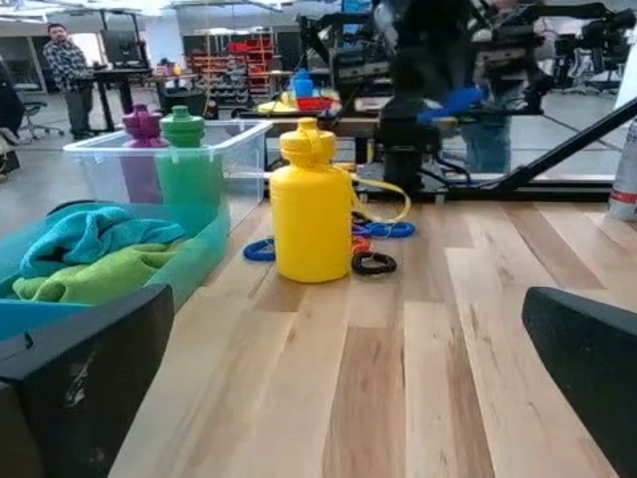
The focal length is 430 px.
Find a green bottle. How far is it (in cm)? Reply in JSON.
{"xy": [189, 165], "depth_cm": 57.2}
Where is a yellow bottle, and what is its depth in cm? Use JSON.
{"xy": [309, 186], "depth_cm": 44.8}
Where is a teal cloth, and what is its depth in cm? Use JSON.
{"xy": [92, 233], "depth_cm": 44.9}
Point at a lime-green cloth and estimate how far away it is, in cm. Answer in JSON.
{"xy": [92, 284], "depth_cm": 39.7}
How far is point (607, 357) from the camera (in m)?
0.072
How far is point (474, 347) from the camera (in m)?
0.383
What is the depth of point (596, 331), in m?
0.075
